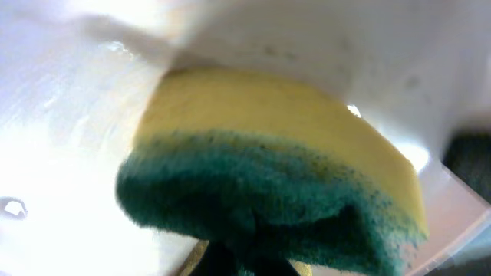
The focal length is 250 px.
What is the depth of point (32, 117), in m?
0.067
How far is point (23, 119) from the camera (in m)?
0.066
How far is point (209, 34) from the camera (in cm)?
6.7
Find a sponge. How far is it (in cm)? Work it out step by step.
Pixel: (205, 175)
Endpoints: (252, 259), (314, 88)
Size in the image = sqrt((314 - 252)**2 + (259 - 88)**2) = 182 px
Physical size ~ 5.5 cm
Depth = focal length * physical size / size in the image = 250 * 5.5 / 182 = 7.6 cm
